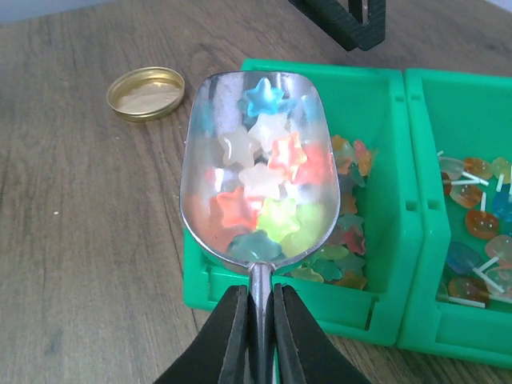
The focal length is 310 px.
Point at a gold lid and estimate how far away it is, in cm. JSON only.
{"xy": [146, 94], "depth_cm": 35.7}
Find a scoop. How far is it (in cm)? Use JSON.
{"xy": [260, 190], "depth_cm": 11.4}
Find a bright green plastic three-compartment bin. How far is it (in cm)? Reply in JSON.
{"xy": [370, 107], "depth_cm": 24.6}
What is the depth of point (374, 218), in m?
0.21
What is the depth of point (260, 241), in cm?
10.5
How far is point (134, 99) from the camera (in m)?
0.35
